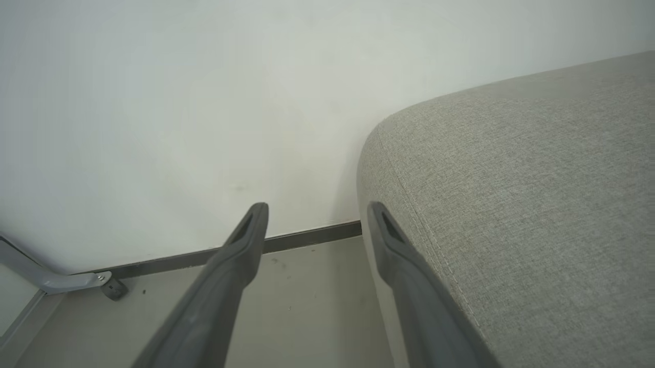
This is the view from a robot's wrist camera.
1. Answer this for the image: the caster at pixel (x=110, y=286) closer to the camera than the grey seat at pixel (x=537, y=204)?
No
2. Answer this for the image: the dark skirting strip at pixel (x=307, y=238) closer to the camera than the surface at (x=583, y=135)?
No
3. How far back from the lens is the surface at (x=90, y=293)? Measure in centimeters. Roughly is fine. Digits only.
70
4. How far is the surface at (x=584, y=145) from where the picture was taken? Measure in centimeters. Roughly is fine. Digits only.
18
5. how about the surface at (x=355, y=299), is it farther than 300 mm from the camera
Yes
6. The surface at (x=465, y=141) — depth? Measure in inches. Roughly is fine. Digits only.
9
